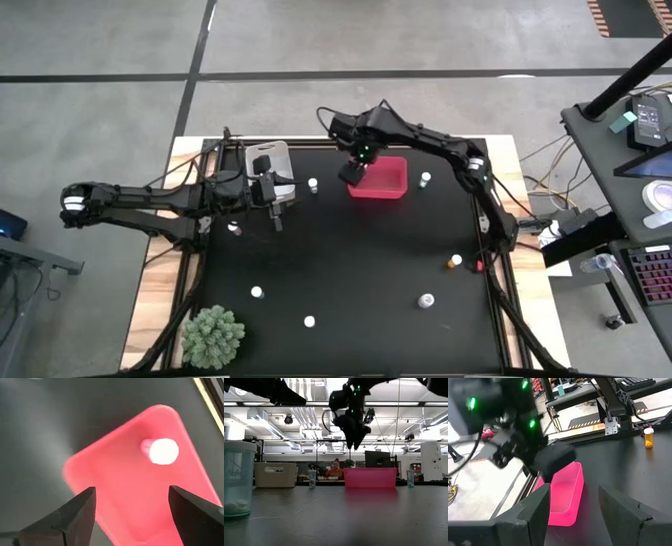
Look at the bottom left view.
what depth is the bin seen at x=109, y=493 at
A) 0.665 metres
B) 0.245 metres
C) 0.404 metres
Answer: B)
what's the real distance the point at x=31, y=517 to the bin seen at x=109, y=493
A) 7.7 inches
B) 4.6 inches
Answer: B)
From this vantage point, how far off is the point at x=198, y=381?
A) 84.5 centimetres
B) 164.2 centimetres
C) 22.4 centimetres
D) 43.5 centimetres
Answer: C)
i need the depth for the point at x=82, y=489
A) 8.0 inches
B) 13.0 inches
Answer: A)
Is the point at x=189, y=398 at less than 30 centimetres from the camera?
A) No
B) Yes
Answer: B)
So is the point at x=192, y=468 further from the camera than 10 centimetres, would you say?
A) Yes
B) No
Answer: A)
